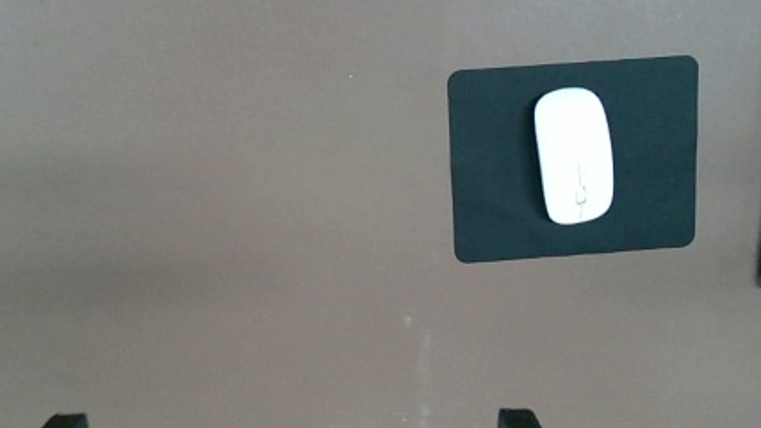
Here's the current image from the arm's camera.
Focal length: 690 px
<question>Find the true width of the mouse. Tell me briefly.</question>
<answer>Something like 62mm.</answer>
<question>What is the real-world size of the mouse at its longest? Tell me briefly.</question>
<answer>About 114mm.</answer>
